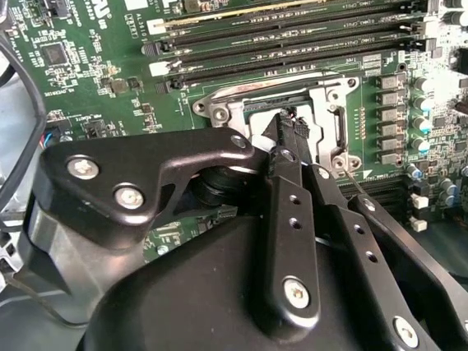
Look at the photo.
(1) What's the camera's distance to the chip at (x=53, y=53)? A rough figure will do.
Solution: 18 centimetres
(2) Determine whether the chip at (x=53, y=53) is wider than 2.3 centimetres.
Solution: No
